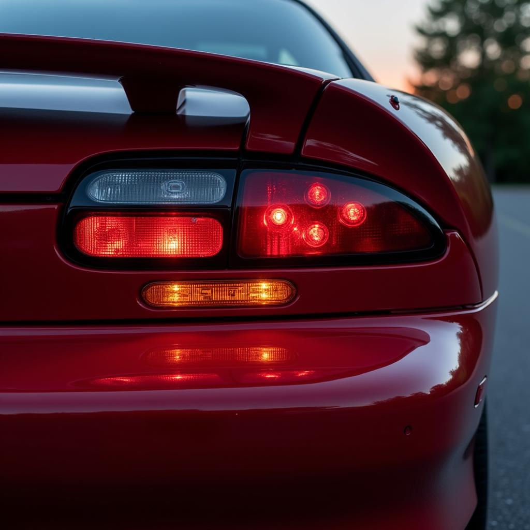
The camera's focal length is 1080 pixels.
Quick one: depth of the taillight housing bezel at pixel (230, 214)? In centimeters, please. Roughly is fine. Use a full sentence. Answer: The distance from the camera to the taillight housing bezel at pixel (230, 214) comes out to 160 cm.
Compute the real length of the taillight assembly at pixel (240, 225). In centimeters, please. Roughly is fine. Use a full sentence. Answer: The length of the taillight assembly at pixel (240, 225) is about 56 cm.
The taillight housing bezel at pixel (230, 214) — how long is it? In centimeters, please. Roughly is fine. Use a full sentence. Answer: The estimate for the length of the taillight housing bezel at pixel (230, 214) is 56 cm.
Compare the red taillight lens at pixel (323, 217) with the clear reverse light lens at pixel (157, 188) and say which is bigger. Use a full sentence. Answer: Looking at the red taillight lens at pixel (323, 217) and the clear reverse light lens at pixel (157, 188), the one that is larger in reality is the red taillight lens.
Could you tell me how long the amber side marker light at pixel (219, 293) is in the real world? In centimeters, please. Roughly is fine. Use a full sentence. Answer: The object referred to as the amber side marker light at pixel (219, 293) is roughly 23 cm long.
